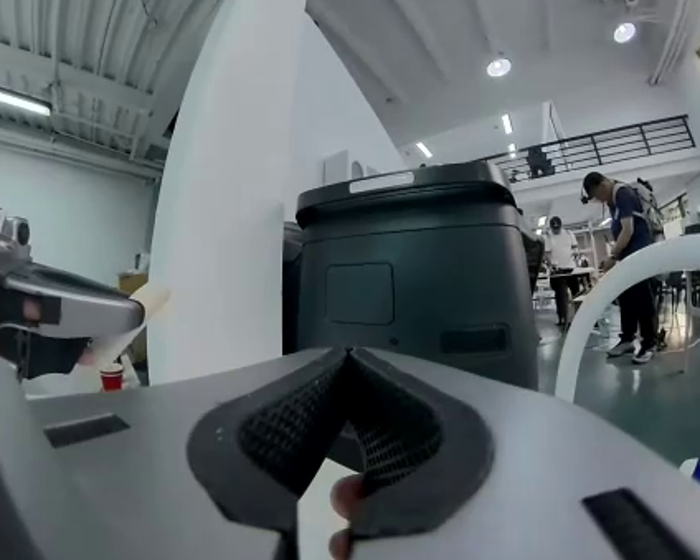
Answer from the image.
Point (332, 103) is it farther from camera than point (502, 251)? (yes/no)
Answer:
yes
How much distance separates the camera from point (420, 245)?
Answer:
approx. 19.1 inches
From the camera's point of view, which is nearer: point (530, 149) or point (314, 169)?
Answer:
point (314, 169)
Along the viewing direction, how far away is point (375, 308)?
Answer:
approx. 20.4 inches
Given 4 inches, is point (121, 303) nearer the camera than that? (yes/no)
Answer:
no
